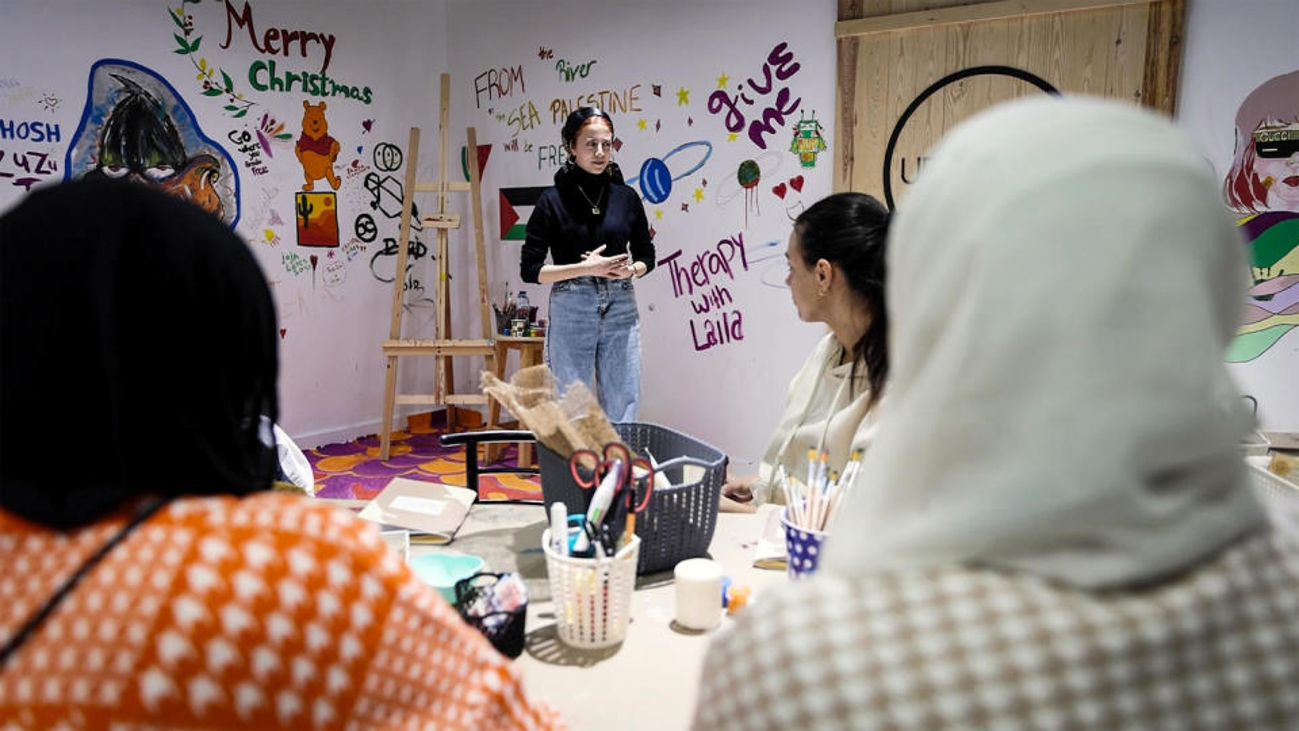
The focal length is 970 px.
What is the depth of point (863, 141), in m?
3.455
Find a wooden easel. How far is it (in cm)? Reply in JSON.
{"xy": [441, 287], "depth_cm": 437.6}
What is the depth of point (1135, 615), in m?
0.760
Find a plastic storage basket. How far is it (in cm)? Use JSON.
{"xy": [666, 508], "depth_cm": 145.0}
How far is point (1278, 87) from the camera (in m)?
2.830
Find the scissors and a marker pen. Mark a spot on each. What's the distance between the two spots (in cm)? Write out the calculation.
Scissors: at (627, 482), depth ≈ 132.8 cm
Marker pen: at (600, 504), depth ≈ 130.9 cm
Gap across the image ≈ 4.5 cm
Depth gap = 132.8 − 130.9 = 1.9 cm
Total distance = √(gap across the image² + depth gap²) = √(4.5² + 1.9²) = 4.9 cm
